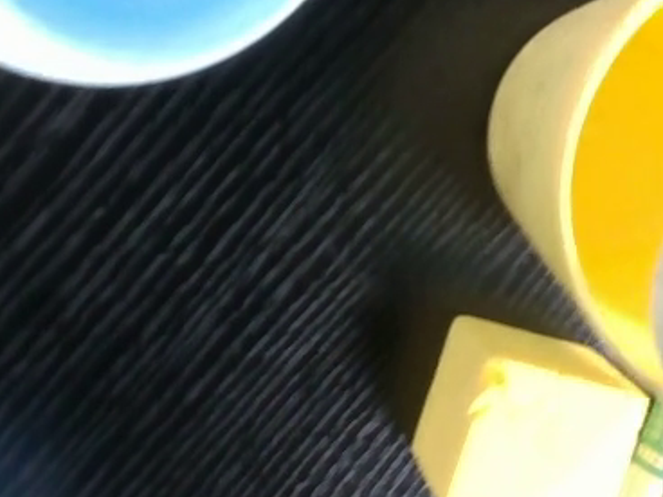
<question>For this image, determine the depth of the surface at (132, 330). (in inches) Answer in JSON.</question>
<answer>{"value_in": 10.5}</answer>
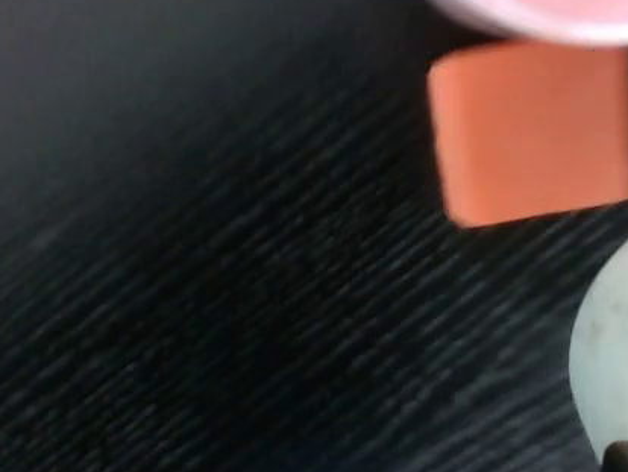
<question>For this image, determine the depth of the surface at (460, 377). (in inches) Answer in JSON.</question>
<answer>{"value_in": 10.4}</answer>
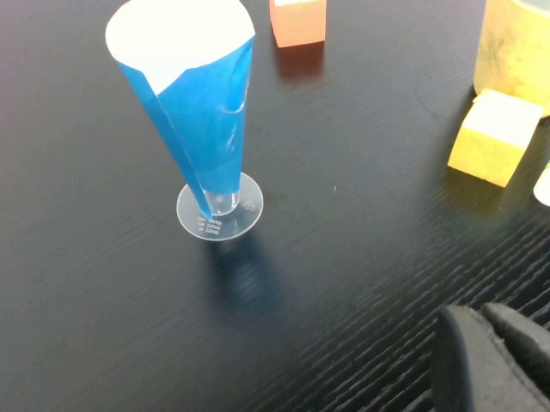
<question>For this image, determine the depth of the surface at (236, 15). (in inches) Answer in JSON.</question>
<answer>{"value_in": 8.3}</answer>
